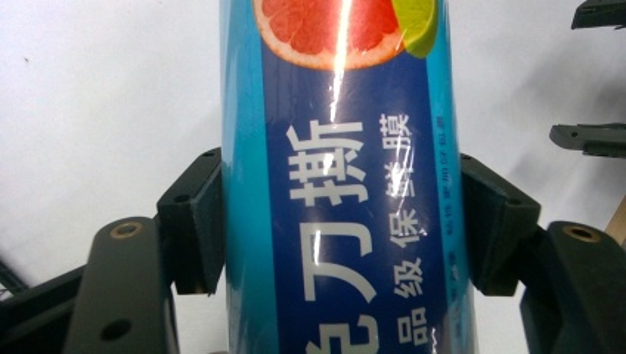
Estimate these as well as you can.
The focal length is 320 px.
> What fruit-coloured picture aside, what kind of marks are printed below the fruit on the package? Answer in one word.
Characters
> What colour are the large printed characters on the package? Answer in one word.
White
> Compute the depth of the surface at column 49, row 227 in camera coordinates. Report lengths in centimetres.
18.5 cm
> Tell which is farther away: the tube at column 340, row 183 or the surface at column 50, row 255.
The surface at column 50, row 255
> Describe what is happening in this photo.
A shiny blue package with Chinese writing and a picture of cut citrus fruit stands between the two black jaws of a gripper. The surface behind it is pale and mostly plain. Parts of other dark objects show at the right edge.
